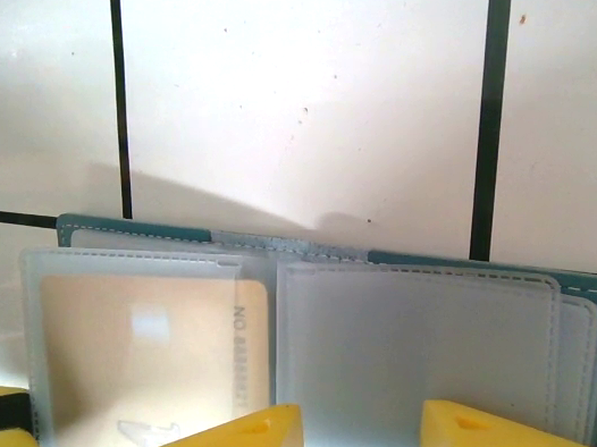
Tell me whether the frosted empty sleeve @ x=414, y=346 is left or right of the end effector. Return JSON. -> {"estimate": "right"}
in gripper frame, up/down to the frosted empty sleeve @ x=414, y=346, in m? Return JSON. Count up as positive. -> {"up_m": 0.016}
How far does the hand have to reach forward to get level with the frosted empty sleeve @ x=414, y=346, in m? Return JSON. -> {"estimate_m": 0.005}
